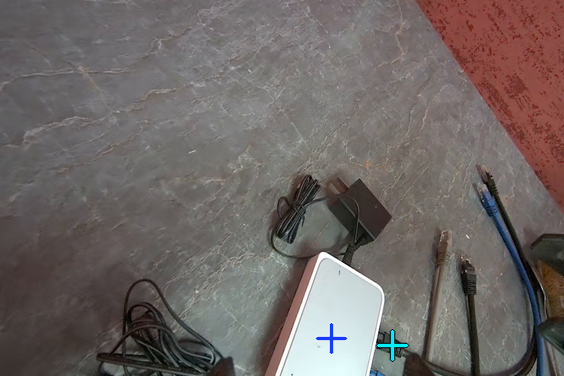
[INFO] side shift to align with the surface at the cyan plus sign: 69 mm to the right
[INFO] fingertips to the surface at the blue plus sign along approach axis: 87 mm
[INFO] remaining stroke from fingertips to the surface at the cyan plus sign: 117 mm
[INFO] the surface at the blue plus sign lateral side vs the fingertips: Right
